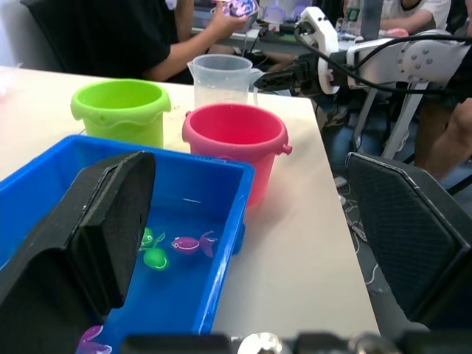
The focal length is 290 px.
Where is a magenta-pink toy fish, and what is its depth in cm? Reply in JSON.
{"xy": [184, 245], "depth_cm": 26.0}
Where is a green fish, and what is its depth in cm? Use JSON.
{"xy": [155, 258], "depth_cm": 24.3}
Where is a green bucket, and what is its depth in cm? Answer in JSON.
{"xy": [141, 107], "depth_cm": 33.0}
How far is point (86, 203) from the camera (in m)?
0.06
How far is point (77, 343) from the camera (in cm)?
6.3
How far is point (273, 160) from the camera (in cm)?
31.2
